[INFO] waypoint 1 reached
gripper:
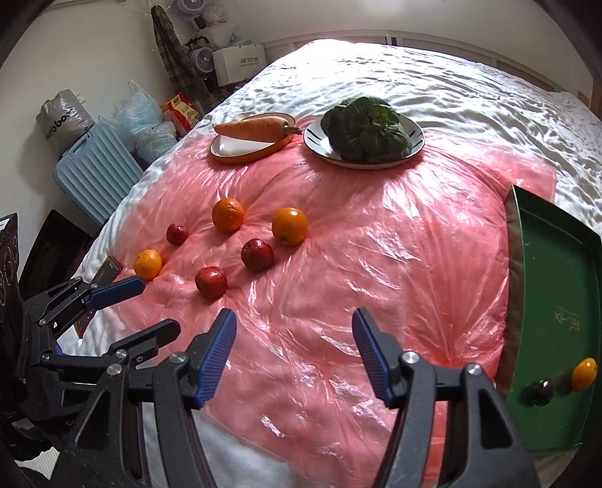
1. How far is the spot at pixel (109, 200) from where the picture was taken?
about 1.063 m
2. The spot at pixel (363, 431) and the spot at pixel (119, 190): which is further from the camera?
the spot at pixel (119, 190)
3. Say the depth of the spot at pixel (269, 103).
about 0.488 m
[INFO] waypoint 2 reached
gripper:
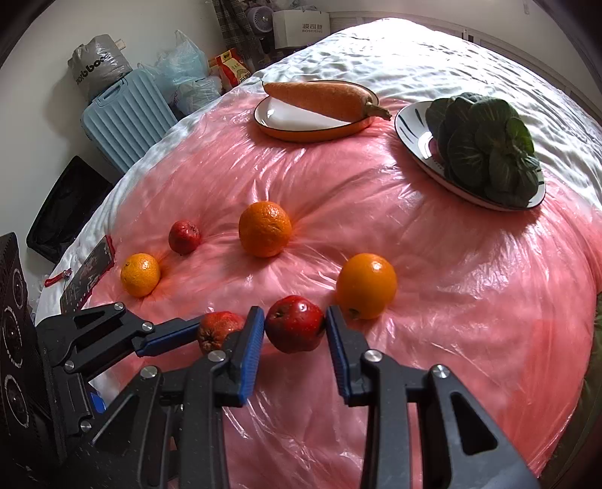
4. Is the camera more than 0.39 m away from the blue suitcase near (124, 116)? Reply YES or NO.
YES
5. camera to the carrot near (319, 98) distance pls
about 0.237 m
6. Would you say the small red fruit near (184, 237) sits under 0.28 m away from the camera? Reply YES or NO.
YES
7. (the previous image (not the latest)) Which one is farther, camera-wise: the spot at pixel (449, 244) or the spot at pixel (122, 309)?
the spot at pixel (122, 309)
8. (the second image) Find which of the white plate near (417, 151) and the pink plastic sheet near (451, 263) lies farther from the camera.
the white plate
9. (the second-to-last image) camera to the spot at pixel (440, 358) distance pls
about 0.146 m
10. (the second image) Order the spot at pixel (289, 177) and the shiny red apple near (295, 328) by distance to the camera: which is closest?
the shiny red apple near (295, 328)
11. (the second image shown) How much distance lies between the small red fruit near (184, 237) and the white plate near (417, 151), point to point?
about 0.241 m
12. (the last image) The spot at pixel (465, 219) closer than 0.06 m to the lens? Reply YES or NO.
NO
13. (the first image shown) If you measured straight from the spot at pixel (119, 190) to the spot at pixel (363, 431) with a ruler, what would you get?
about 1.590 m
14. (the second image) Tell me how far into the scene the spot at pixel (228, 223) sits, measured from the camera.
about 0.210 m
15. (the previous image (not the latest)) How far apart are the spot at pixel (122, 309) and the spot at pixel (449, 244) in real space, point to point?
about 0.406 m
